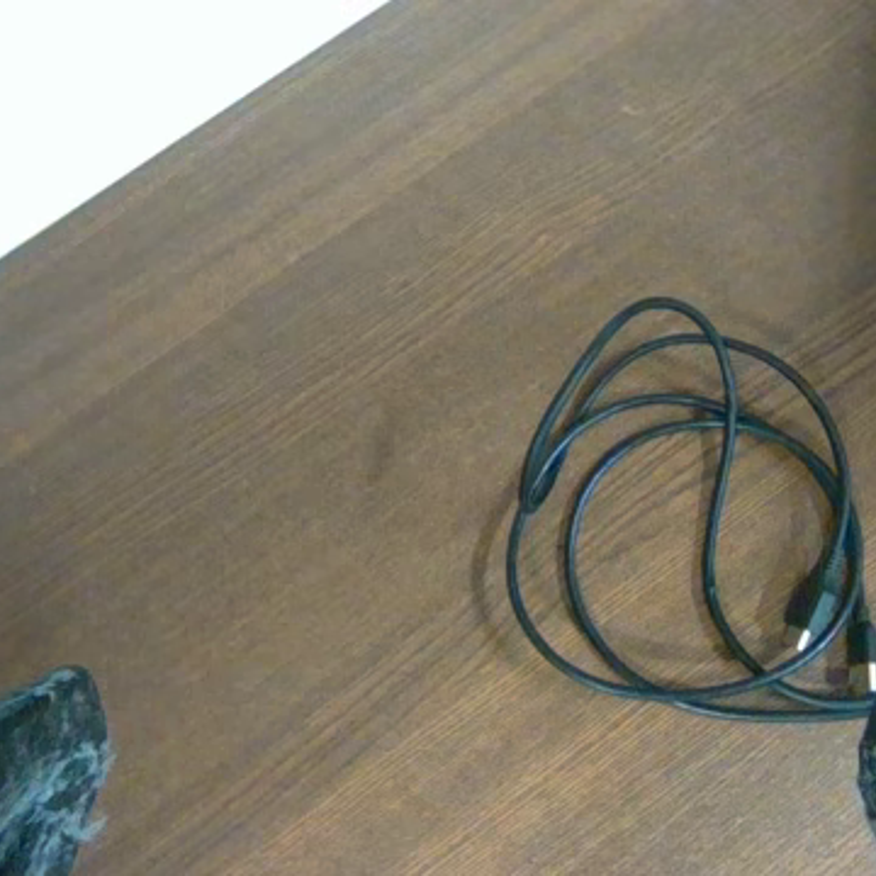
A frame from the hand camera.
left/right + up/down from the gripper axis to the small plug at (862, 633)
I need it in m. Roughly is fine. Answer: 0.18 m to the right, 0.18 m down
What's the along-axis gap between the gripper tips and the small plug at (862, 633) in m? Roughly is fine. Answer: 0.23 m
